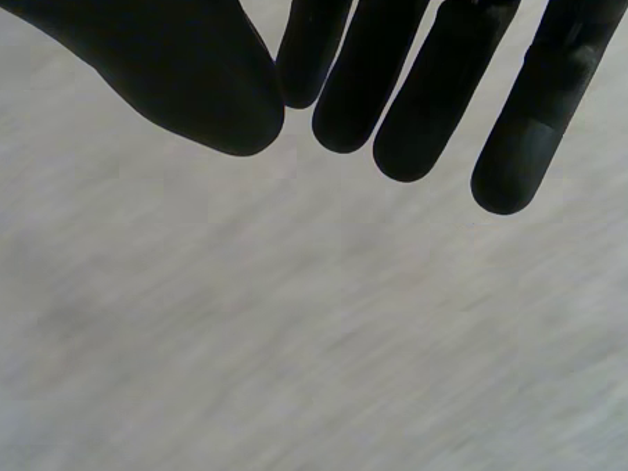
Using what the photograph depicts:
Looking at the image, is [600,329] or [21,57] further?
[600,329]

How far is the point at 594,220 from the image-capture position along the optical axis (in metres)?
0.534

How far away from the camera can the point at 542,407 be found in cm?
53.0

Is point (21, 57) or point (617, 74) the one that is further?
point (617, 74)

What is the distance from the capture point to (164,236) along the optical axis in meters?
0.465

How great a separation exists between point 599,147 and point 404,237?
22.6cm

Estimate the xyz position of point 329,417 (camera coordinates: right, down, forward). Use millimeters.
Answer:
(14, 160, 495)

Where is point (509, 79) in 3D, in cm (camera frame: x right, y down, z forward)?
(19.0, -15.1, 51.3)

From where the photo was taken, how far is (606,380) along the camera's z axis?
541 millimetres

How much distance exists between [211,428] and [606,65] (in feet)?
1.684

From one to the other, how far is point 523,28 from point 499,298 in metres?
0.265

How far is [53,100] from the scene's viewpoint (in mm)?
446

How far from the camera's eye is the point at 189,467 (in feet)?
1.563

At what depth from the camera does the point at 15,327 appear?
44.9cm

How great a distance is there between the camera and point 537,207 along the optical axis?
0.523 metres

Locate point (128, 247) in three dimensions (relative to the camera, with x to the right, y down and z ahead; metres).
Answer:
(-0.154, 0.009, 0.461)

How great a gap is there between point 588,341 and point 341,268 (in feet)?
0.861

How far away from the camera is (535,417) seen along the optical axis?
1.737 feet

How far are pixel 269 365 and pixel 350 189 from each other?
16.9cm

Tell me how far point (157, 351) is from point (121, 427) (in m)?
0.068
